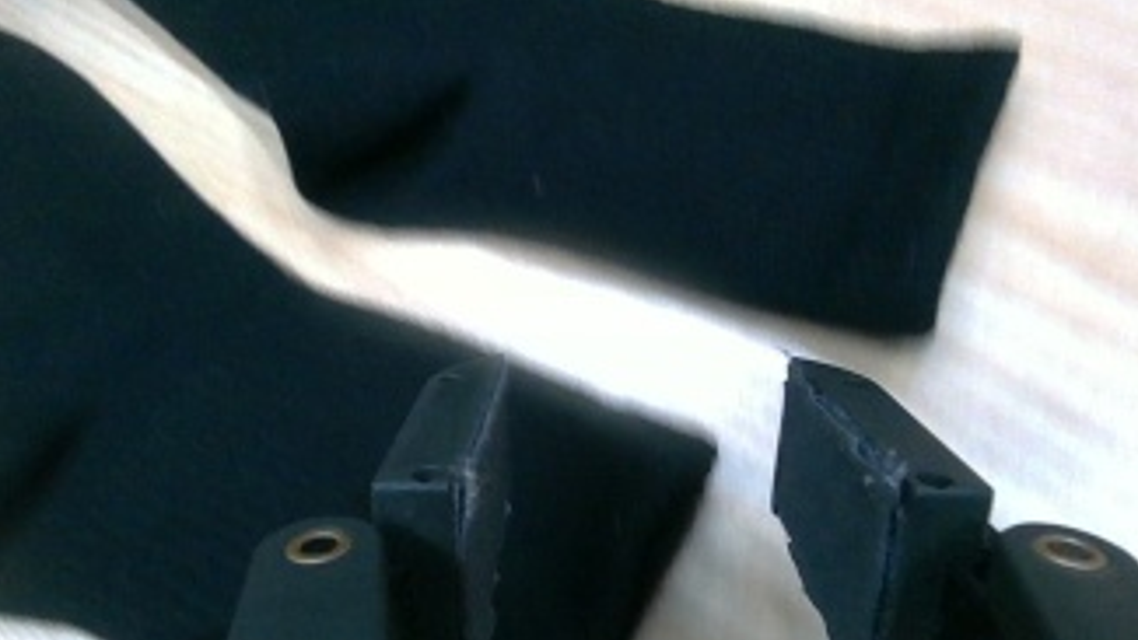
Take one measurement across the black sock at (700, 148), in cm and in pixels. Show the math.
True span ~ 17.9 cm
Endpoints: (211, 65), (967, 194)
Span in pixels = sqrt((967 - 211)**2 + (194 - 65)**2) = 767 px
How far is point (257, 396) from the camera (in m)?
0.139
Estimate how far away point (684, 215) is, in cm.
15.4
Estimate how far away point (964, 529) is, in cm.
7.0
